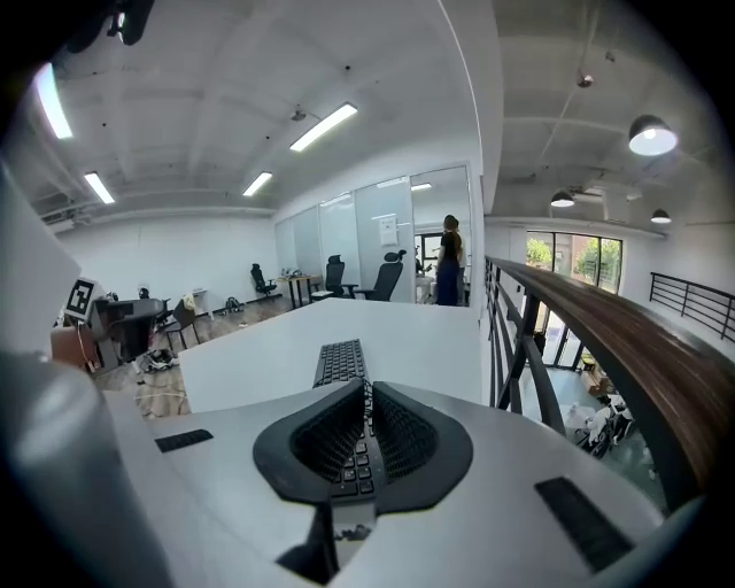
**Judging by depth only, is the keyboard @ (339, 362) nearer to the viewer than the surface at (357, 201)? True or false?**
True.

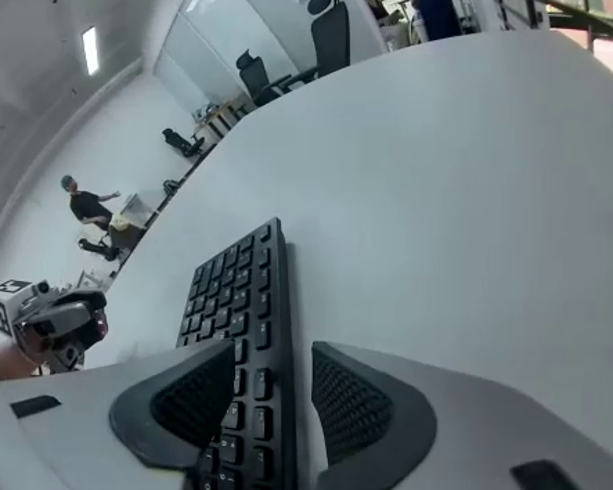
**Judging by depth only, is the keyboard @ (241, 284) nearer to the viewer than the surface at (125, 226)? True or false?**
True.

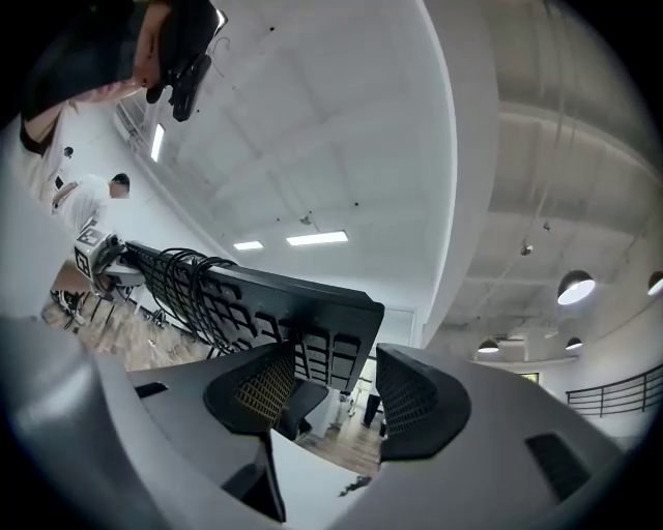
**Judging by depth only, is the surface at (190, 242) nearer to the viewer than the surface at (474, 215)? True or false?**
False.

